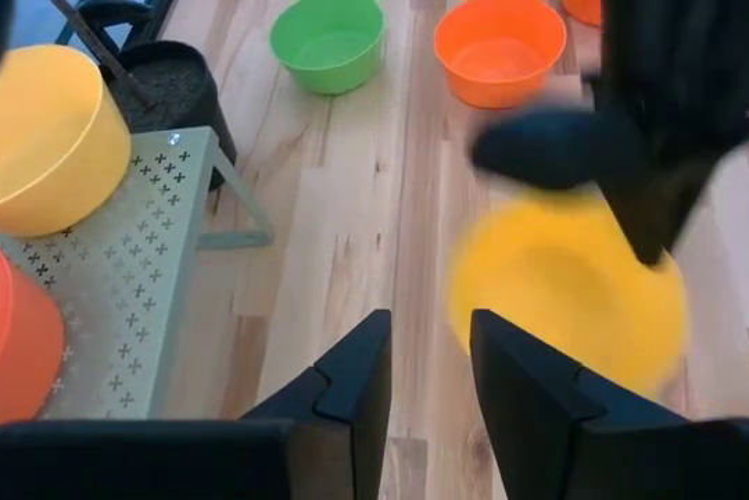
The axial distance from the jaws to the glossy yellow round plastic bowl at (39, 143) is 20 centimeters.
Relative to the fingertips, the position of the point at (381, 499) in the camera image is lower.
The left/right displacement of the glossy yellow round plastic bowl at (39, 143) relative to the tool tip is 24 centimeters left.
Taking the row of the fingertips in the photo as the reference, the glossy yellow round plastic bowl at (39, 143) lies above it.
